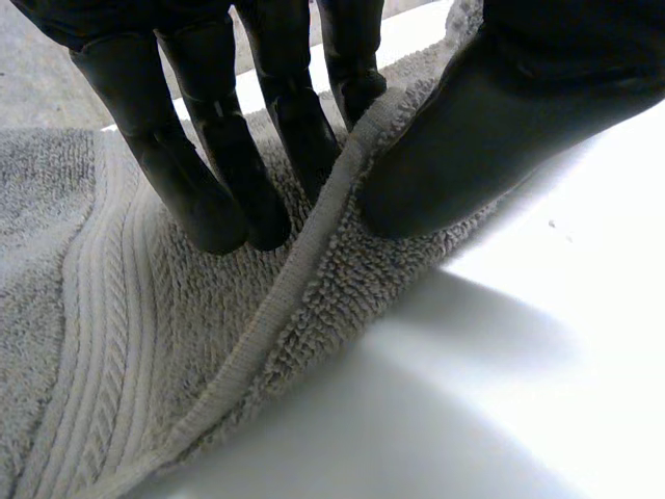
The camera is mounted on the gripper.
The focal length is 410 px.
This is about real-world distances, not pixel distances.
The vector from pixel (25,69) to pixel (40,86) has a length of 0.021 metres.
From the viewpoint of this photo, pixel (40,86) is 0.474 metres away.
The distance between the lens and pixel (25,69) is 0.461 metres.
